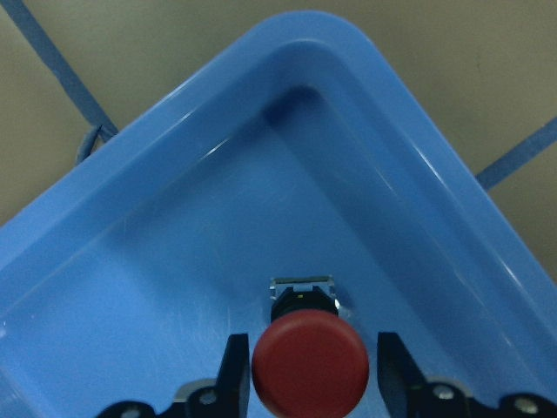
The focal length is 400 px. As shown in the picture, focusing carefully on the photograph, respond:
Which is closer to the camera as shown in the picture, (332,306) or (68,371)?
(332,306)

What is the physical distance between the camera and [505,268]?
0.18 m

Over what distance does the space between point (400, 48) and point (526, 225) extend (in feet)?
0.36

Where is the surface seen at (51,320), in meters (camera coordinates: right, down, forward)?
(-0.119, 0.057, 0.209)

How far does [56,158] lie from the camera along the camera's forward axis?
0.20m

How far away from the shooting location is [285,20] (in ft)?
0.57

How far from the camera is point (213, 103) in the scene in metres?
0.18

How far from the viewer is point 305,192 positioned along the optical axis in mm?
198

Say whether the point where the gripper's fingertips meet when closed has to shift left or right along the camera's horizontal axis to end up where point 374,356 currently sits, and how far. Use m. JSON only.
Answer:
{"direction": "right", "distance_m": 0.034}

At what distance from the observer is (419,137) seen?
175 millimetres

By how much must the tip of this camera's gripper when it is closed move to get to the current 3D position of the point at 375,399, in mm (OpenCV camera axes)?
(35, 36, 41)

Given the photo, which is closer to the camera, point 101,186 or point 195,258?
point 101,186

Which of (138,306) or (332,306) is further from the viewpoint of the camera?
(138,306)

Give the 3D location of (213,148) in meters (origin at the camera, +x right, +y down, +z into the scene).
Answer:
(-0.033, -0.030, 0.198)

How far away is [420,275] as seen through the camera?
199 millimetres

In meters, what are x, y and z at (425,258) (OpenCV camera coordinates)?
(0.071, 0.023, 0.199)

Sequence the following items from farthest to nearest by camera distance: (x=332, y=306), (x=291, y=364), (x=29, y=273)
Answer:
(x=29, y=273) → (x=332, y=306) → (x=291, y=364)

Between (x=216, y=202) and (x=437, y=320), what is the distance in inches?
4.89

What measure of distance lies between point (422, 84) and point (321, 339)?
0.14 meters

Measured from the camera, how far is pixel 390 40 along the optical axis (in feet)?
0.67

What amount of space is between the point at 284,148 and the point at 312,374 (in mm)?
107

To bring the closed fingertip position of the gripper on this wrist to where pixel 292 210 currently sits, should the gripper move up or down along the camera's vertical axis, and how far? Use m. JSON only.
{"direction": "up", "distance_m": 0.058}

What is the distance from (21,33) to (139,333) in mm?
165

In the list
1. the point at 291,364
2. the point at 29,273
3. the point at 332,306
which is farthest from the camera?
the point at 29,273

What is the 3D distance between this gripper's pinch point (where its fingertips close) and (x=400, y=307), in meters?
0.06

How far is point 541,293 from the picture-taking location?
0.18 metres

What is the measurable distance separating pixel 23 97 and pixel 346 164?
168mm
